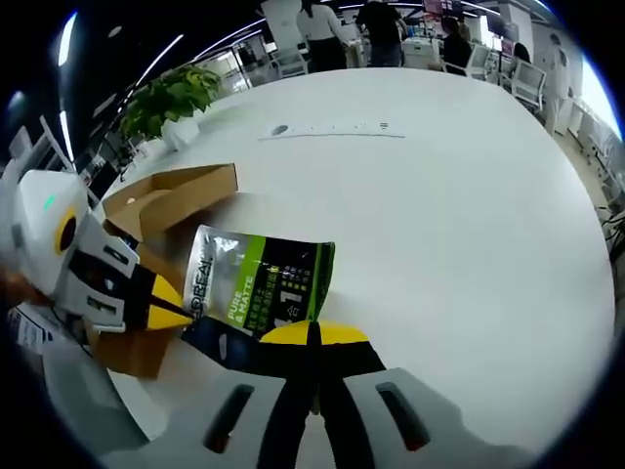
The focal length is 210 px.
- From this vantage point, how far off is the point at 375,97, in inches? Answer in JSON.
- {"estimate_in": 15.7}
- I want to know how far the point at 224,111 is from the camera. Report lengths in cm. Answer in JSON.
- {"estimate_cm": 70.5}
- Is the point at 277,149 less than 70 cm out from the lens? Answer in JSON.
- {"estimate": true}
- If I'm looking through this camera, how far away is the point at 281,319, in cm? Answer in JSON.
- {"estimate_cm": 13.5}
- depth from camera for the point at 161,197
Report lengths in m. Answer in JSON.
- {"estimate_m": 0.159}
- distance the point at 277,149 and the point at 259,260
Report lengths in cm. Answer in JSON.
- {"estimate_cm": 24.9}
